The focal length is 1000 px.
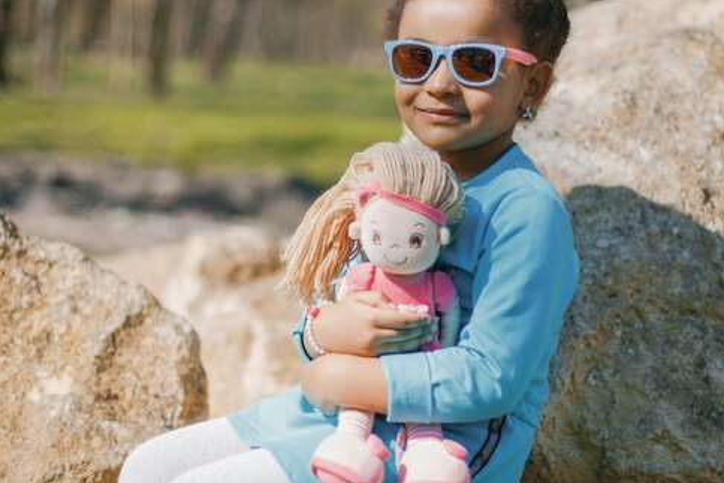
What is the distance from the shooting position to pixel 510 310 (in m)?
2.03

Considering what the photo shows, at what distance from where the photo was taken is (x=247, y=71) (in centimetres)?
3432

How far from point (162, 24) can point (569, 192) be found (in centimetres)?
1718

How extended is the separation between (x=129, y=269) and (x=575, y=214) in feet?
13.9

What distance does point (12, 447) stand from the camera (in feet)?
9.27

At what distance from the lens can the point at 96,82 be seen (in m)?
23.6

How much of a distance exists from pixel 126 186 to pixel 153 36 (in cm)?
1017

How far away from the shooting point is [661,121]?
3.24 metres

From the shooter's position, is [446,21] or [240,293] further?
[240,293]

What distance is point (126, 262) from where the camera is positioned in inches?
275

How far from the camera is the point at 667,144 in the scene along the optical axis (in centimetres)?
319

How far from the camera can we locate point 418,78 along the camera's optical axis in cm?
229

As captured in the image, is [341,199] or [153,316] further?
[153,316]

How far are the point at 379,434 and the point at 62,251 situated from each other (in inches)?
59.8

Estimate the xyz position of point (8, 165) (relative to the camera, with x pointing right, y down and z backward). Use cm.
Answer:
(-356, -77, -1012)

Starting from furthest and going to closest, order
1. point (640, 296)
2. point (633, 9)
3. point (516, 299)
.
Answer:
point (633, 9), point (640, 296), point (516, 299)

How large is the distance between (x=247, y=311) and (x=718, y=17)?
2644 millimetres

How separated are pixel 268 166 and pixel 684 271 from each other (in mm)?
9534

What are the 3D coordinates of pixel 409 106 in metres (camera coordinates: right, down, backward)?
(0.11, -0.32, -2.36)

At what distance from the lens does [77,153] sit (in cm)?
1159

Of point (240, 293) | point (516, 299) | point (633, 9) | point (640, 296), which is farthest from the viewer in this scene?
point (240, 293)

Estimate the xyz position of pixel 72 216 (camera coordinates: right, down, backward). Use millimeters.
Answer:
(-2479, -218, -8608)

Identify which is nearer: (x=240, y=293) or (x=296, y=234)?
(x=296, y=234)
